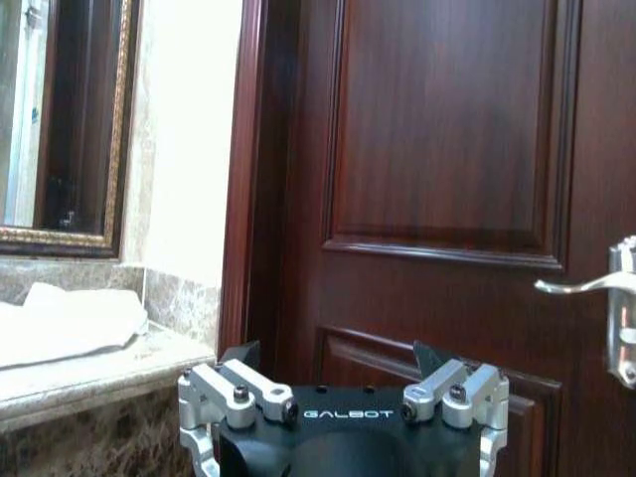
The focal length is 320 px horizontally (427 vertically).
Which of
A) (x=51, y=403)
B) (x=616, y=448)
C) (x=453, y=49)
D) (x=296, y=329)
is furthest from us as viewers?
(x=296, y=329)

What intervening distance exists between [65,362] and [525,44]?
907 mm

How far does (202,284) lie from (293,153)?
32.7cm

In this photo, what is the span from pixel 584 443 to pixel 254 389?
0.52 meters

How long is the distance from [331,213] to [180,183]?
1.521 ft

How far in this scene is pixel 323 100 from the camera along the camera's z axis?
0.75m

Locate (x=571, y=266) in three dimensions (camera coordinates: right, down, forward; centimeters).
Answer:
(35.9, 2.7, 46.1)

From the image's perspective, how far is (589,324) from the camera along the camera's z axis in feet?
1.46

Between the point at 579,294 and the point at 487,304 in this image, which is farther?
the point at 487,304

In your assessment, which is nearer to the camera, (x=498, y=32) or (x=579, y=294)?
(x=579, y=294)

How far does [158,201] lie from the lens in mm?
958

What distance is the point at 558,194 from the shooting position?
47.7 centimetres

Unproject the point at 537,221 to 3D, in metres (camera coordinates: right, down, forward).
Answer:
(0.328, -0.023, 0.490)

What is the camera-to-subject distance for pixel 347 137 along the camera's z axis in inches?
27.64

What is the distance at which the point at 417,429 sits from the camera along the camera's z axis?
0.384 ft

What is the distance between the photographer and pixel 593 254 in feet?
1.47

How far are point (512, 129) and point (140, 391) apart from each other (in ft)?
2.42

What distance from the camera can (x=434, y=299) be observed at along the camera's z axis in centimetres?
56.9

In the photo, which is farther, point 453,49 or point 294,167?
point 294,167

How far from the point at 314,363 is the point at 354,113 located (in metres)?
0.42

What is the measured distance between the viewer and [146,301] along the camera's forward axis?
3.045 feet

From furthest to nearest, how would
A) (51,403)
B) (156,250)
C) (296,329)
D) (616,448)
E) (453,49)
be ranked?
(156,250), (296,329), (453,49), (51,403), (616,448)

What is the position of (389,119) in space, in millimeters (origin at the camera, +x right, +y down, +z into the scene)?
(135, -184, 649)
